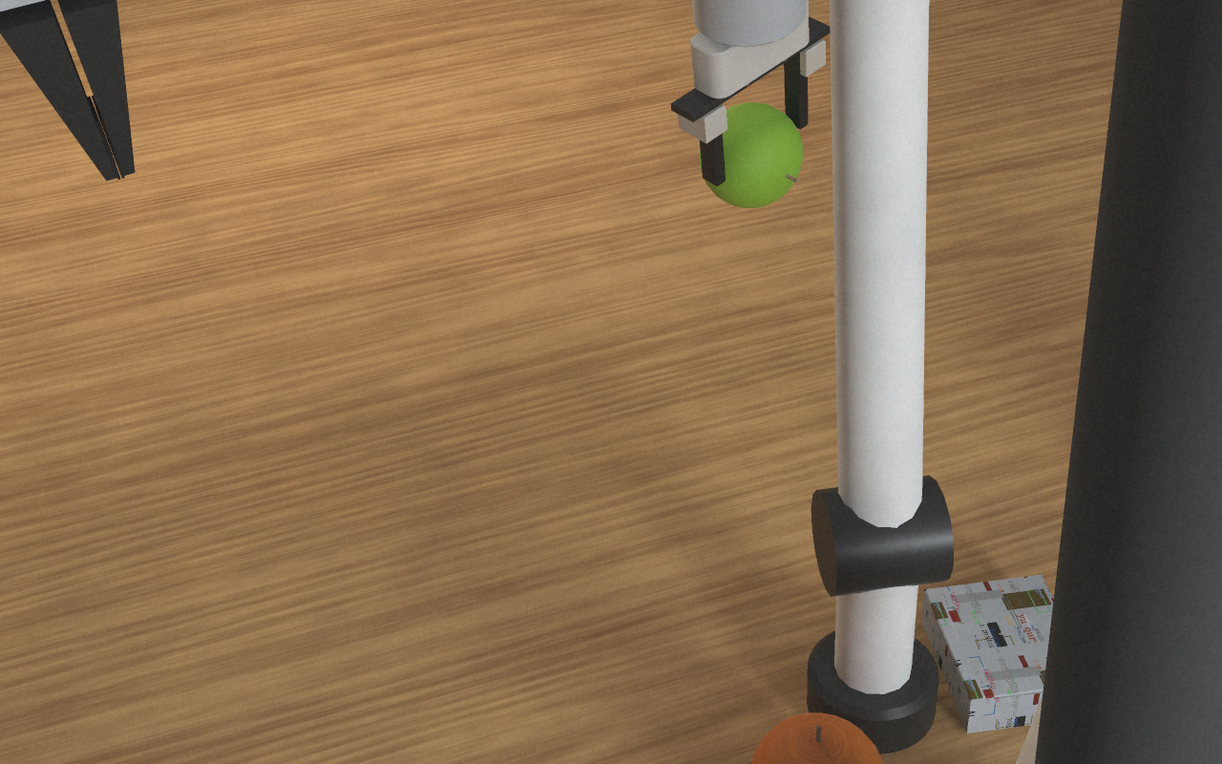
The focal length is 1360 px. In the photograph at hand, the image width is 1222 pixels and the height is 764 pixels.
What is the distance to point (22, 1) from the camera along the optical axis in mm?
477

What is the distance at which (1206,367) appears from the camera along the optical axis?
1.094 feet

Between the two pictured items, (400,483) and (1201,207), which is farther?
(400,483)

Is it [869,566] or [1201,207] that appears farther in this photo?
[869,566]

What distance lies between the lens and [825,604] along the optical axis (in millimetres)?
845

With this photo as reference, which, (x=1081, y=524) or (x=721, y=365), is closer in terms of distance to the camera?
(x=1081, y=524)

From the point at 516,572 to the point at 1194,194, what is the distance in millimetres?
632

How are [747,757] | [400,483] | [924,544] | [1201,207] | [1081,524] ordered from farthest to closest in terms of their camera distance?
[400,483] → [747,757] → [924,544] → [1081,524] → [1201,207]

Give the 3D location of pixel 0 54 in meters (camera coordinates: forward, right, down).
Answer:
(1.750, -0.784, -0.420)

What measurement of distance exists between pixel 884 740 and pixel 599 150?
80.2cm

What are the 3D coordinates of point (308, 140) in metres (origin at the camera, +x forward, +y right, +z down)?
(1.466, -0.325, -0.259)

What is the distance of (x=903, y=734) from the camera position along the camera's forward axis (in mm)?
738

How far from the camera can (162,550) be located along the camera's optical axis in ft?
3.06

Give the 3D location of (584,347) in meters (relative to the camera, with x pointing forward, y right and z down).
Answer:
(1.100, -0.021, -0.028)

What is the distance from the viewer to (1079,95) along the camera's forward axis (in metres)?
1.42

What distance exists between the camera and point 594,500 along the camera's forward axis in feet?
3.09

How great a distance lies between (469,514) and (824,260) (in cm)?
42.3

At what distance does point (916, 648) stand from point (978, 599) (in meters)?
0.06

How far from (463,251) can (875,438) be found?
2.171ft

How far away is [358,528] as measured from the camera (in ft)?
3.07

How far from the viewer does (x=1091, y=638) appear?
0.40 m

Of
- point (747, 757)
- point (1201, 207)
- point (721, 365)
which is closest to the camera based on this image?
point (1201, 207)

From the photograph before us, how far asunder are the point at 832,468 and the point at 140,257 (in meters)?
0.70
